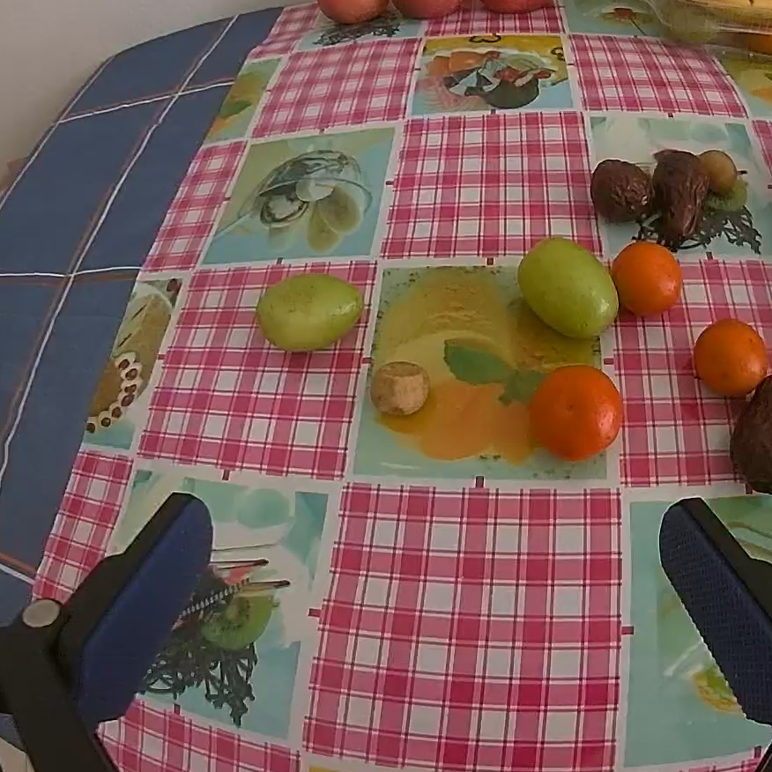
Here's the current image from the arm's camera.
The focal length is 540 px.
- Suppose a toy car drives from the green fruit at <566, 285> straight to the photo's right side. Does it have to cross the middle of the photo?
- no
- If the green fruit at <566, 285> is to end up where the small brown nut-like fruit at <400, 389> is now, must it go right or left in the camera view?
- left
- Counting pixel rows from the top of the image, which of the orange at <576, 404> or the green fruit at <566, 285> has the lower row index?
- the green fruit
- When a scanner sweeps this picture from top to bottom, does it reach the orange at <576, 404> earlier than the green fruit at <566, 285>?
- no
